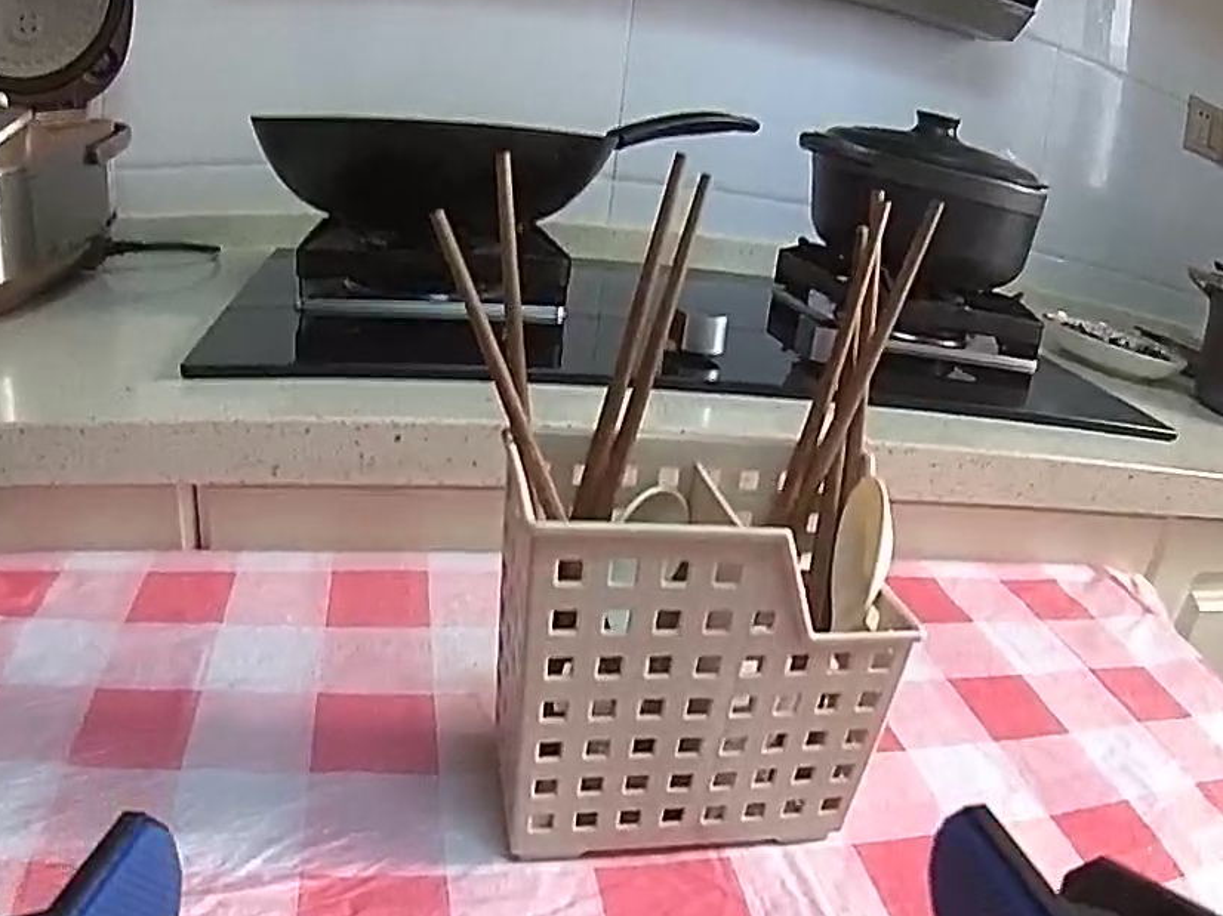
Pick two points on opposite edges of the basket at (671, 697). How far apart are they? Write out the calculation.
Physical span ~ 15.8 cm
Edges: (703, 845), (712, 442)
Span in pixels = sqrt((712 - 703)**2 + (845 - 442)**2) = 403 px
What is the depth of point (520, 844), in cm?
33.5
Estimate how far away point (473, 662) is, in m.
0.46
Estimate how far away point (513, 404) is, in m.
0.32
